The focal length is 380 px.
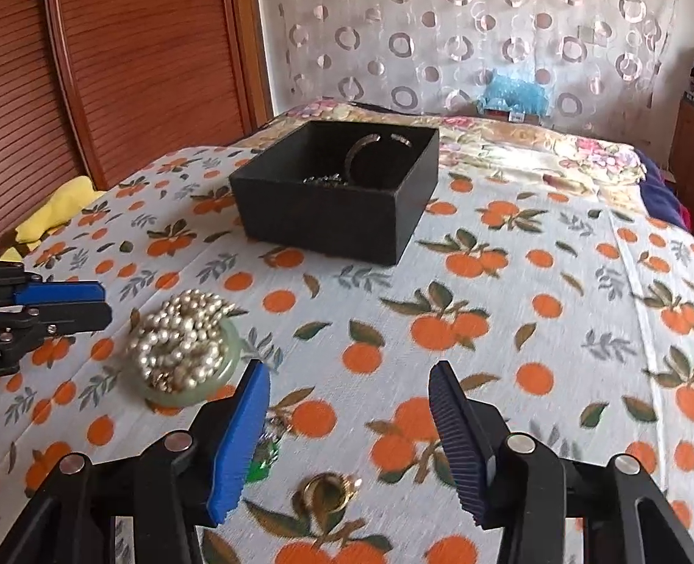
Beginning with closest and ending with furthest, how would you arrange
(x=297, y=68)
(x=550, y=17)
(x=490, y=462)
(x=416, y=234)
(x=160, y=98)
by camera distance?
(x=490, y=462)
(x=416, y=234)
(x=160, y=98)
(x=550, y=17)
(x=297, y=68)

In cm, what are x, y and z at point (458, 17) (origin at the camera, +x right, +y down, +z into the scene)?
(58.1, -137.8, 154.7)

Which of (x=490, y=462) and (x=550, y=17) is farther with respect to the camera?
(x=550, y=17)

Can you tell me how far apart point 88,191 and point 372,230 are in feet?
2.20

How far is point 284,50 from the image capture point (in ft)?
6.57

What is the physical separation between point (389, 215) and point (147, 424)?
0.607 feet

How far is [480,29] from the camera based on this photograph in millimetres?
1552

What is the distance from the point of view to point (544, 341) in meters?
0.19

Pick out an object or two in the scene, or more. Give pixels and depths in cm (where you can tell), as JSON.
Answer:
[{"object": "patterned curtain", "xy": [474, 0], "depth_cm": 145.1}, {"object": "pale green dish", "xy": [230, 363], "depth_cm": 19.7}, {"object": "black open box", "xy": [339, 196], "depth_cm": 22.8}, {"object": "bangle", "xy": [370, 153]}, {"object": "gold ring", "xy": [327, 491]}, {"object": "wooden wardrobe", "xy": [47, 49]}]

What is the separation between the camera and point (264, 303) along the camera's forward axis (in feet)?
0.77

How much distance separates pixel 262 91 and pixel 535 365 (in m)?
2.43

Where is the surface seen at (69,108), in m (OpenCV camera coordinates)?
(-0.694, -0.430, 0.673)

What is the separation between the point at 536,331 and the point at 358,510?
13.8cm

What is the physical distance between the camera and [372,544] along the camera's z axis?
125 millimetres

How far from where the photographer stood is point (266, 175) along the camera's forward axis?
0.29 metres

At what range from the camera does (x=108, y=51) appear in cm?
71.7

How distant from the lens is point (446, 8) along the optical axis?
1534mm

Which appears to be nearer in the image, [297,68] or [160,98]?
[160,98]
